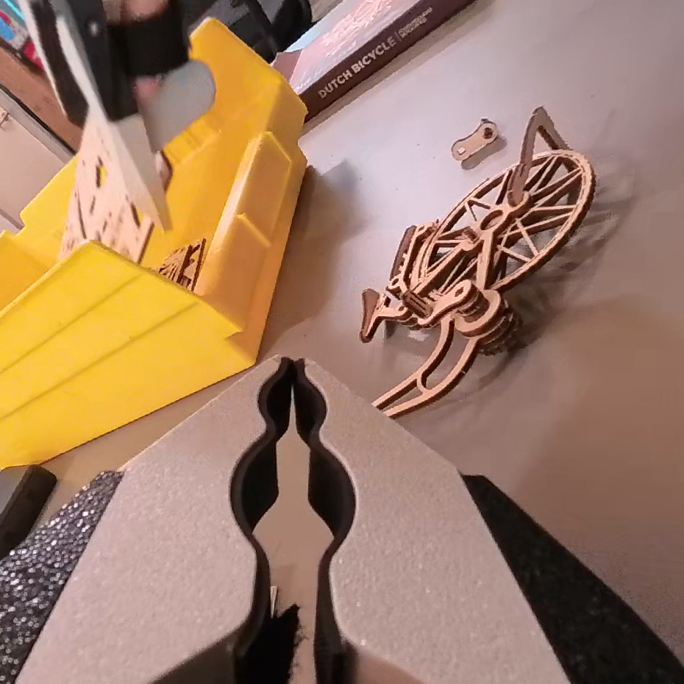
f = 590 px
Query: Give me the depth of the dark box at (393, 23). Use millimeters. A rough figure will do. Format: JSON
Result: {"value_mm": 426}
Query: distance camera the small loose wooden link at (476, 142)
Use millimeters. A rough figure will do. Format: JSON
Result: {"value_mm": 292}
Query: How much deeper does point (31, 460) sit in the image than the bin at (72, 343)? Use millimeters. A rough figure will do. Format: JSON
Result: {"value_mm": 113}
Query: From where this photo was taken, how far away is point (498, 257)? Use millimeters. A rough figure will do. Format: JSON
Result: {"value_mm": 214}
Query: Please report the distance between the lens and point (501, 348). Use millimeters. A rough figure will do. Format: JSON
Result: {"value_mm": 196}
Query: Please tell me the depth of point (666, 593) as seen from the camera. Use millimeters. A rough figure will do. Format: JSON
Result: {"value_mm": 130}
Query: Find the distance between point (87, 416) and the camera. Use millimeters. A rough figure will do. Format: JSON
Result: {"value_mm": 336}
